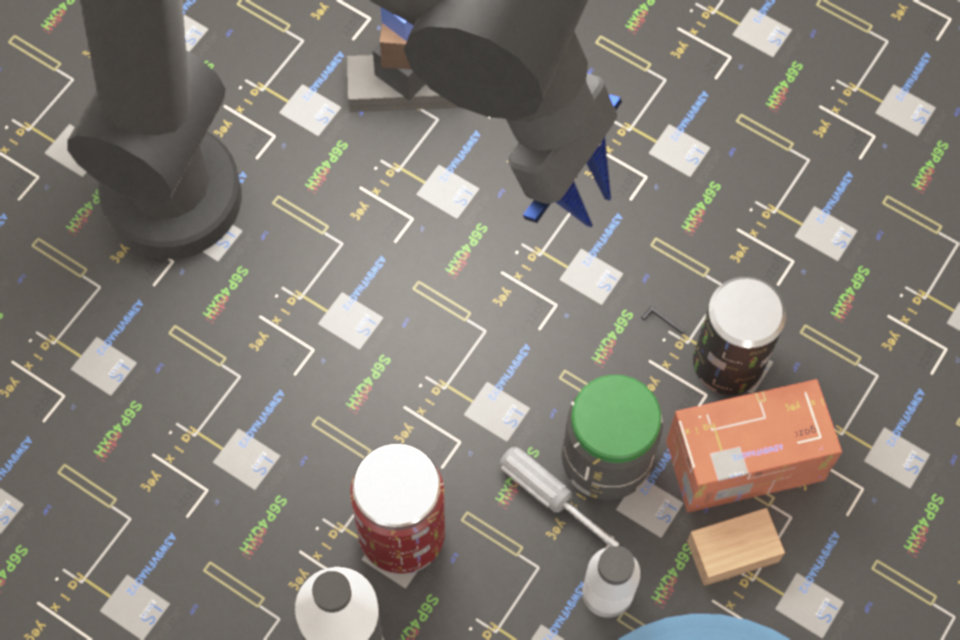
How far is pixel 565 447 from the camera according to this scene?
1.50 m

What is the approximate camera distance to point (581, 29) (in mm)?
1732

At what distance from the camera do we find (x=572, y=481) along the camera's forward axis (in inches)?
60.32

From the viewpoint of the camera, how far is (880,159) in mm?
1677

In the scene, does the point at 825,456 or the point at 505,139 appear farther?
the point at 505,139

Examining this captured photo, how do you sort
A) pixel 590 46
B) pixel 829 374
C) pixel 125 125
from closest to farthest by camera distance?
1. pixel 125 125
2. pixel 829 374
3. pixel 590 46

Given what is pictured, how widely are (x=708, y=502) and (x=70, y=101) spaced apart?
730mm

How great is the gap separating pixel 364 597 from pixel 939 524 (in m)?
0.53

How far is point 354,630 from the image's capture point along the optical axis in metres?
1.35

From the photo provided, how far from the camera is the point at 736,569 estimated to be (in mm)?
1489

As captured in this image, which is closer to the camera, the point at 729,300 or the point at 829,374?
the point at 729,300

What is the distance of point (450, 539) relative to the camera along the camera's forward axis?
1.52 metres

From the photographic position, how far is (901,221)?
5.415 ft

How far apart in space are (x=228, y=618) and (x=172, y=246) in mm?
349

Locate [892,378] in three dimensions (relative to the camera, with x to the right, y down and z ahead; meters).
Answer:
(0.378, 0.054, 1.586)

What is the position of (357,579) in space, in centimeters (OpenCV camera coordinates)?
(-9.7, 20.5, 136.3)

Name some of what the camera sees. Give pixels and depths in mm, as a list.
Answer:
- screwdriver [546,488]: 1515 mm
- bottle [611,581]: 1414 mm

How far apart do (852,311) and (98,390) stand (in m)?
0.70
